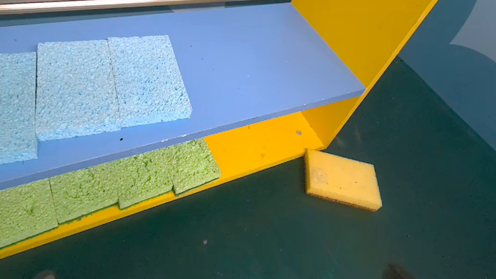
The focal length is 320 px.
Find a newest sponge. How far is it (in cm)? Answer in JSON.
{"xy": [152, 94], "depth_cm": 33.6}
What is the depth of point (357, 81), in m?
0.450
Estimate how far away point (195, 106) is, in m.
0.356
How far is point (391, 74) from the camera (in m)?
0.732
